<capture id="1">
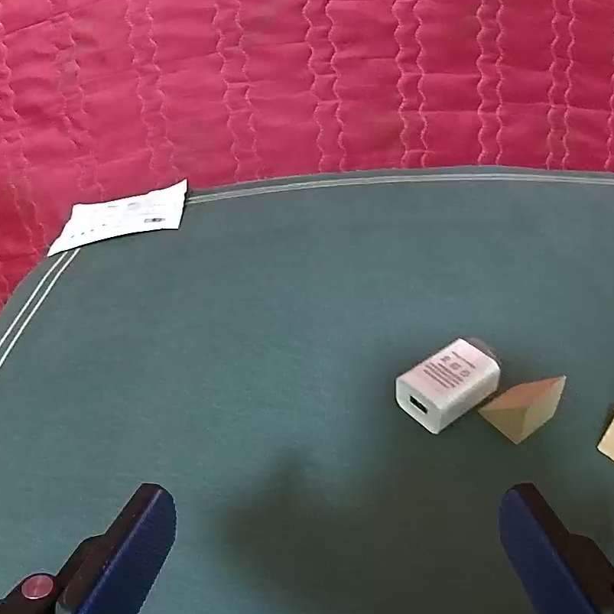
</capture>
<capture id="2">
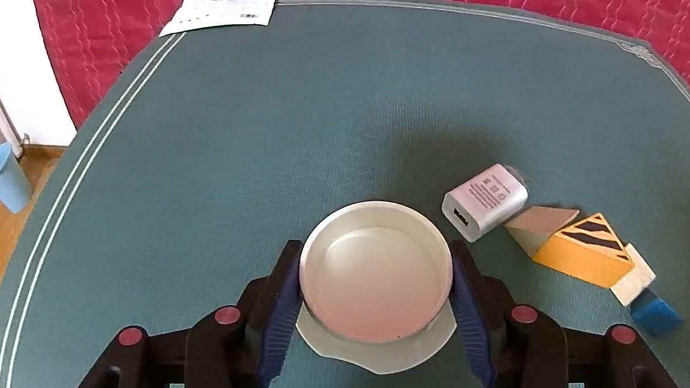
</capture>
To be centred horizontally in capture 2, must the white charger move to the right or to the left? Left.
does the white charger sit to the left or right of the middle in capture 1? Right.
